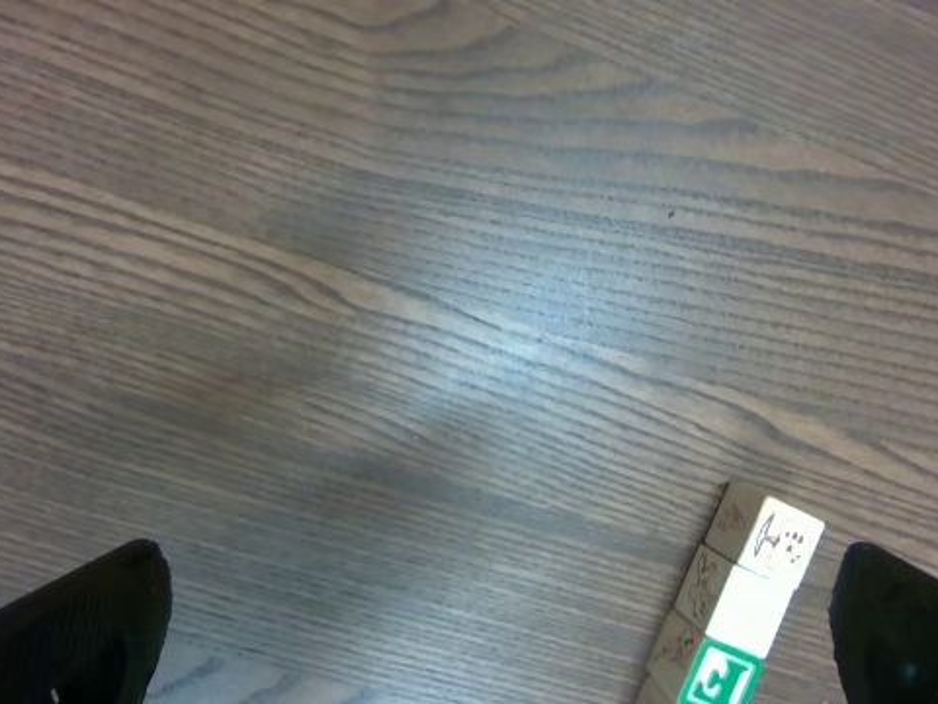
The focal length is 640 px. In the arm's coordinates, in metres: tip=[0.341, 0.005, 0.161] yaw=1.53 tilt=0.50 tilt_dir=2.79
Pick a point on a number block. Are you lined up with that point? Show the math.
Number block: pixel (765, 534)
Where the gripper would land: (418, 442)
Offset right in the picture ≈ 0.138 m
Offset up in the picture ≈ -0.034 m
Picture right, in the arm's axes = (cos(yaw), sin(yaw)) = (cos(1.53), sin(1.53)) = (0.041, 0.999)
Picture up, in the arm's axes = (-sin(yaw), cos(yaw)) = (-0.999, 0.041)
Move = offset right * picture right + offset up * picture up = 0.138 * (0.041, 0.999) + (-0.034) * (-0.999, 0.041) = (0.040, 0.136) m
New position = tip + move = (0.341, 0.005) + (0.040, 0.136) = (0.381, 0.141) m
Distance to move = sqrt(0.040^2 + 0.136^2) = 0.142 m
Lined up (within 0.02 m)? 0.142 >= 0.02, so no
